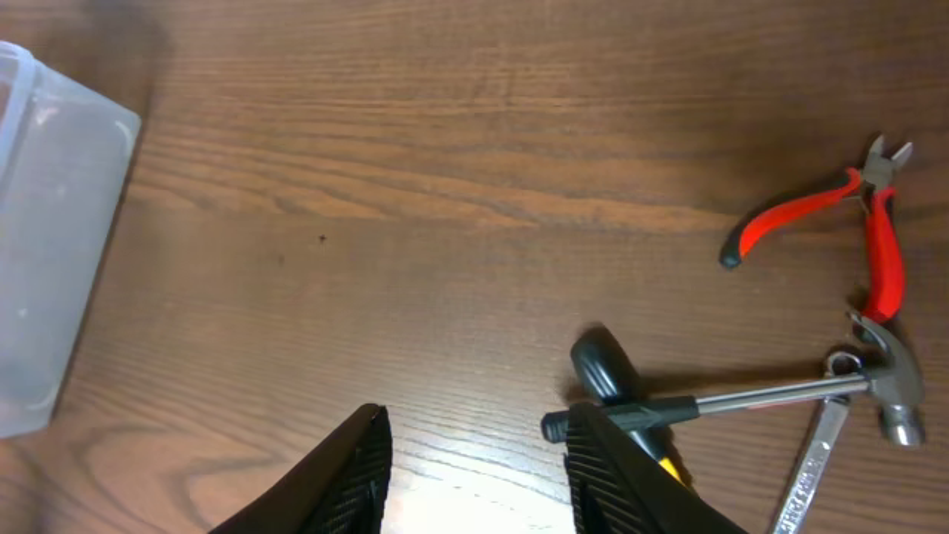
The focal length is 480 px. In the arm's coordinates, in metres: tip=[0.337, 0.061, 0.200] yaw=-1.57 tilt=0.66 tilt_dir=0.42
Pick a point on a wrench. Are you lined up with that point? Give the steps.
Wrench: at (841, 361)
Spot straight below the gripper: (574, 376)
Gap right in the image ~ 0.139 m
Gap up in the image ~ 0.011 m
Image right, in the arm's axes = (cos(yaw), sin(yaw)) = (cos(-1.57), sin(-1.57)) = (0.001, -1.000)
Image up, in the arm's axes = (-sin(yaw), cos(yaw)) = (1.000, 0.001)
Move = gap right * image right + gap up * image up = 0.139 * (0.001, -1.000) + 0.011 * (1.000, 0.001) = (0.011, -0.139) m
Target = tip + move = (0.337, 0.061) + (0.011, -0.139) = (0.348, -0.078) m
Length of the move = sqrt(0.011**2 + (-0.139)**2) = 0.139 m
Lined up (within 0.02 m)? 0.139 >= 0.02, so no
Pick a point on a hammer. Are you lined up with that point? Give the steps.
Hammer: at (891, 380)
Spot straight below the gripper: (574, 376)
Gap right in the image ~ 0.153 m
Gap up in the image ~ 0.002 m
Image right, in the arm's axes = (cos(yaw), sin(yaw)) = (cos(-1.57), sin(-1.57)) = (0.001, -1.000)
Image up, in the arm's axes = (-sin(yaw), cos(yaw)) = (1.000, 0.001)
Move = gap right * image right + gap up * image up = 0.153 * (0.001, -1.000) + 0.002 * (1.000, 0.001) = (0.002, -0.153) m
Target = tip + move = (0.337, 0.061) + (0.002, -0.153) = (0.339, -0.092) m
Length of the move = sqrt(0.002**2 + (-0.153)**2) = 0.153 m
Lined up (within 0.02 m)? 0.153 >= 0.02, so no
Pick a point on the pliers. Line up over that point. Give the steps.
Pliers: at (865, 183)
Spot straight below the gripper: (574, 376)
Gap right in the image ~ 0.157 m
Gap up in the image ~ 0.105 m
Image right, in the arm's axes = (cos(yaw), sin(yaw)) = (cos(-1.57), sin(-1.57)) = (0.001, -1.000)
Image up, in the arm's axes = (-sin(yaw), cos(yaw)) = (1.000, 0.001)
Move = gap right * image right + gap up * image up = 0.157 * (0.001, -1.000) + 0.105 * (1.000, 0.001) = (0.105, -0.157) m
Target = tip + move = (0.337, 0.061) + (0.105, -0.157) = (0.442, -0.096) m
Length of the move = sqrt(0.105**2 + (-0.157)**2) = 0.189 m
Already lined up (within 0.02 m)? 0.189 >= 0.02, so no
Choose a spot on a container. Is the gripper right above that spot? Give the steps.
Container: at (67, 128)
Spot straight below the gripper: (574, 376)
Gap right in the image ~ -0.374 m
Gap up in the image ~ 0.181 m
Image right, in the arm's axes = (cos(yaw), sin(yaw)) = (cos(-1.57), sin(-1.57)) = (0.001, -1.000)
Image up, in the arm's axes = (-sin(yaw), cos(yaw)) = (1.000, 0.001)
Move = gap right * image right + gap up * image up = -0.374 * (0.001, -1.000) + 0.181 * (1.000, 0.001) = (0.181, 0.374) m
Target = tip + move = (0.337, 0.061) + (0.181, 0.374) = (0.518, 0.435) m
Length of the move = sqrt(0.181**2 + 0.374**2) = 0.415 m
Lined up (within 0.02 m)? 0.415 >= 0.02, so no
